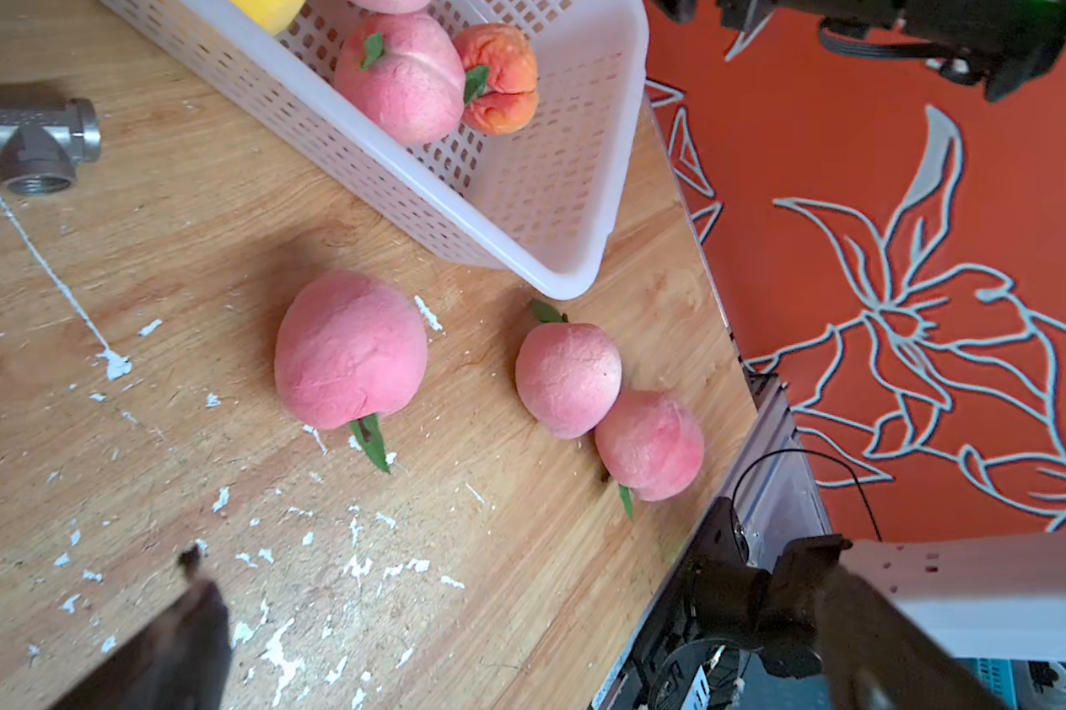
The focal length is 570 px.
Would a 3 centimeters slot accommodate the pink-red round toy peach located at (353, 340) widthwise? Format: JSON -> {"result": false}
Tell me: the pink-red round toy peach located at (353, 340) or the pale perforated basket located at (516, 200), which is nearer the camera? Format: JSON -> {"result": "pink-red round toy peach"}
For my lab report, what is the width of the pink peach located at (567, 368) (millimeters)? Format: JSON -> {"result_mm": 71}
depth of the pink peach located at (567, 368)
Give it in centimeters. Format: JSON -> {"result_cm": 37.4}
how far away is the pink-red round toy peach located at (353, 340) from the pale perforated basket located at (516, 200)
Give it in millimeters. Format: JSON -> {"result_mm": 172}
